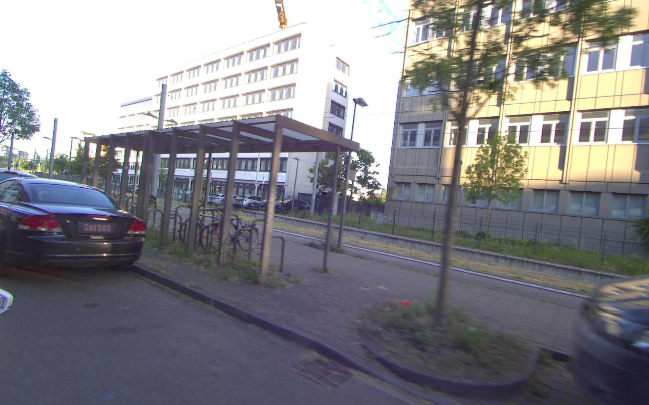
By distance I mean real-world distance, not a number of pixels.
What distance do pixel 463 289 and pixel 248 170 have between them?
44.8m

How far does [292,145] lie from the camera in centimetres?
746

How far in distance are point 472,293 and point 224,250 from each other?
4880 mm

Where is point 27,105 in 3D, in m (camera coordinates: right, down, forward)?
(-19.16, -6.59, 21.45)

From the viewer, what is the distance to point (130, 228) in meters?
5.21

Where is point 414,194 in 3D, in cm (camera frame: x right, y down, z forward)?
(783, -150, 2960)

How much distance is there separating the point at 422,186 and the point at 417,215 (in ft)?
8.62

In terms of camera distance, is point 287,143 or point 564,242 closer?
point 287,143

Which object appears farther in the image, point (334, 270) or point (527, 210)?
point (527, 210)

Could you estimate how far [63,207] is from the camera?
15.7ft

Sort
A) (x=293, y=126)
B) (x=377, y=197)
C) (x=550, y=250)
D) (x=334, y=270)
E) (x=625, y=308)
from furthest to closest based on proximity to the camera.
(x=377, y=197)
(x=550, y=250)
(x=334, y=270)
(x=293, y=126)
(x=625, y=308)

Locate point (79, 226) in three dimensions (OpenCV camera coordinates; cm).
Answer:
(-340, 20, 460)

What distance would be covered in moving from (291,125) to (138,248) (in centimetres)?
312

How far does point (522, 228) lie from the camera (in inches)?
955

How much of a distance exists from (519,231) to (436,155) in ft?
28.6

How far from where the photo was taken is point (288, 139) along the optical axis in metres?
7.37

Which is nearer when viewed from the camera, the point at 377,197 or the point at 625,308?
the point at 625,308

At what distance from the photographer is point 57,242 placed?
4416mm

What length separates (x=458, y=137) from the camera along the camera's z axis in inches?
157

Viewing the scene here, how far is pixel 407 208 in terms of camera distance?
98.1ft

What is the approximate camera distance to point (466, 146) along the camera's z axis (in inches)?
159

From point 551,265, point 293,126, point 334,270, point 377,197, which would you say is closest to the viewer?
point 293,126

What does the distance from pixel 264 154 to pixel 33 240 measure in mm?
5880
